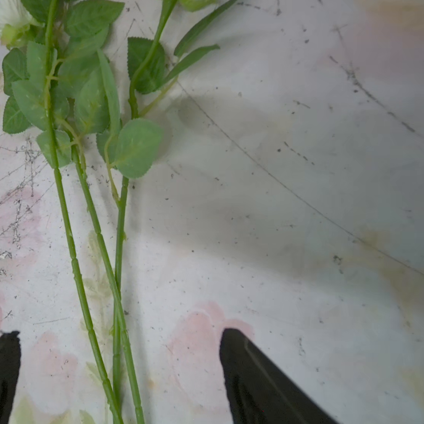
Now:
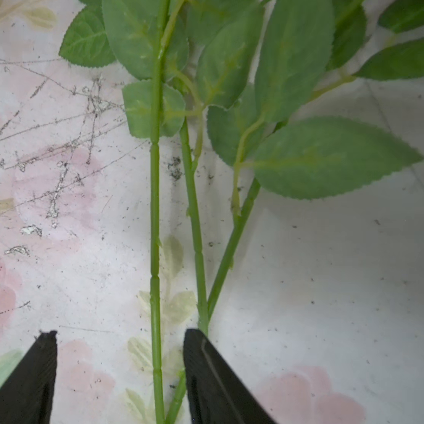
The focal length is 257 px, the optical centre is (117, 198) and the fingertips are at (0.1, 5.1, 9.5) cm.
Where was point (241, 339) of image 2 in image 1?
[154, 295]
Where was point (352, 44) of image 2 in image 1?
[161, 71]
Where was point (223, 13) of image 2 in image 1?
[86, 76]
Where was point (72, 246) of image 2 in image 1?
[32, 259]
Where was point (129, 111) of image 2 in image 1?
[44, 153]
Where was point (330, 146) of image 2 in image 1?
[136, 139]
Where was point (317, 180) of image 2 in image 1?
[141, 161]
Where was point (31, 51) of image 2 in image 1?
out of view
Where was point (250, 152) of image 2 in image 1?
[112, 156]
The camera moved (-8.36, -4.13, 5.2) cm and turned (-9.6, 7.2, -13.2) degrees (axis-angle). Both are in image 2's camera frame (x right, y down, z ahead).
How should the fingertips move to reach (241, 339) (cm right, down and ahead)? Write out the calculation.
In image 1: (154, 295)
Lens distortion: small
With the camera's turn undone = (154, 295) rotated by (9.6, -7.2, 13.2) degrees = (104, 250)
Disparity in x = 104 - 241 = -137 px
Pixels from centre = 104 - 117 = -13 px
Depth = (focal length * move right - pixels from centre * move ahead) / disparity = (257 * (-8.36) - (-13) * 5.2) / (-137) = (-2148.52 - (-67.6)) / (-137) = -2080.92 / (-137) = 15.2 cm
Right of the camera ~ 7.4 cm
Down from the camera ~ 7.8 cm
Offset = (right, down, depth) - fingertips = (7.4, 7.8, 15.2) - (0.1, 5.1, 9.5) = (7.3, 2.7, 5.7) cm
Between the fingers? no
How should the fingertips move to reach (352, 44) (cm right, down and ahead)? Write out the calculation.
In image 1: (161, 71)
Lens distortion: small
With the camera's turn undone = (161, 71) rotated by (9.6, -7.2, 13.2) degrees = (166, 27)
Disparity in x = 166 - 352 = -186 px
Pixels from centre = 166 - 117 = 49 px
Depth = (focal length * move right - pixels from centre * move ahead) / disparity = (257 * (-8.36) - 49 * 5.2) / (-186) = (-2148.52 - 254.8) / (-186) = -2403.32 / (-186) = 12.9 cm
Right of the camera ~ 11.8 cm
Down from the camera ~ -7.3 cm
Offset = (right, down, depth) - fingertips = (11.8, -7.3, 12.9) - (0.1, 5.1, 9.5) = (11.7, -12.4, 3.4) cm
Between the fingers? no
